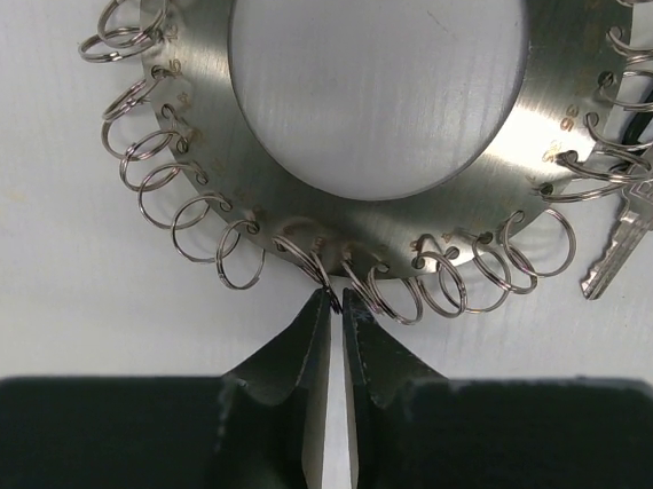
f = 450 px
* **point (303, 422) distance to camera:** 2.7 inches
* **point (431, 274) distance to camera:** 5.8 inches
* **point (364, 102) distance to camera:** 5.3 inches
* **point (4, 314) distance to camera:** 6.9 inches
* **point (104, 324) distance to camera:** 6.8 inches
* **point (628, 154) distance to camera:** 5.0 inches
